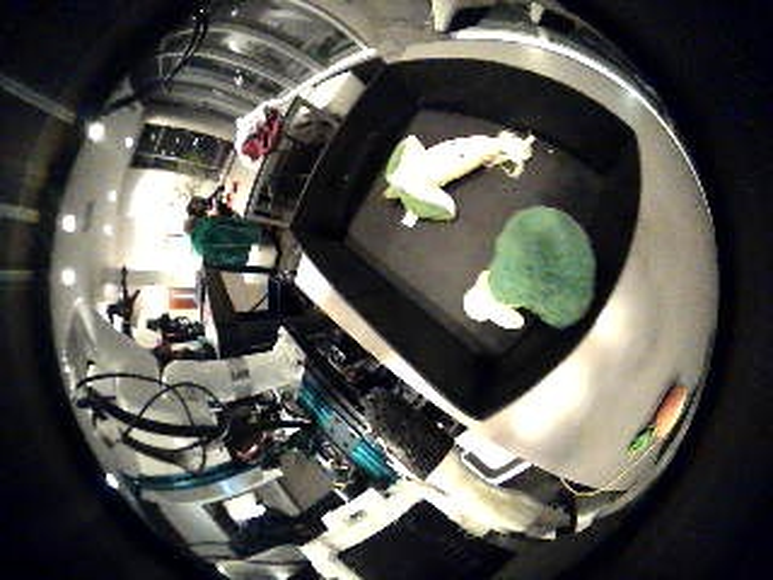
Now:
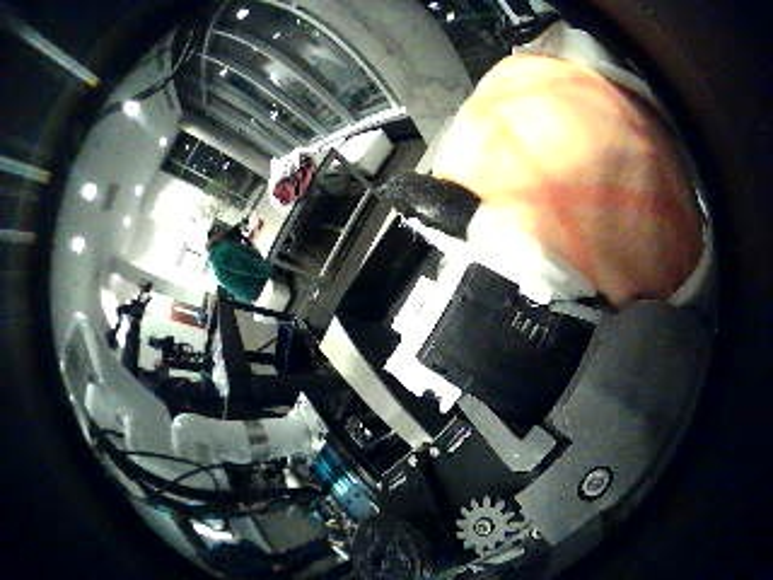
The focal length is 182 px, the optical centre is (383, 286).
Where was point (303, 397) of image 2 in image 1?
[282, 330]
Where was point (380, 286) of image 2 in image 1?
[333, 202]
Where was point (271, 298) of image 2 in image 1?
[258, 258]
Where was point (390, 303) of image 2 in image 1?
[350, 221]
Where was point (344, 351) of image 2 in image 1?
[315, 280]
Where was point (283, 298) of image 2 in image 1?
[271, 257]
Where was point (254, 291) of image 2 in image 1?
[242, 258]
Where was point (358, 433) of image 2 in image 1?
[334, 356]
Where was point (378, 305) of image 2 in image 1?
[335, 224]
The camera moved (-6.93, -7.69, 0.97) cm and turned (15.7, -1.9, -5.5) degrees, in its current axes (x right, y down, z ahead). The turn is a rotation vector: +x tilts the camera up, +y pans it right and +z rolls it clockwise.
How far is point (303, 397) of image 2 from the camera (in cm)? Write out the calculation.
Match in image 1: (282, 330)
Lens distortion: too large to triangulate
Estimated depth ≈ 40.9 cm
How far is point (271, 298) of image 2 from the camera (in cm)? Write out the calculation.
Match in image 1: (258, 258)
Lens distortion: too large to triangulate
Estimated depth ≈ 177.9 cm
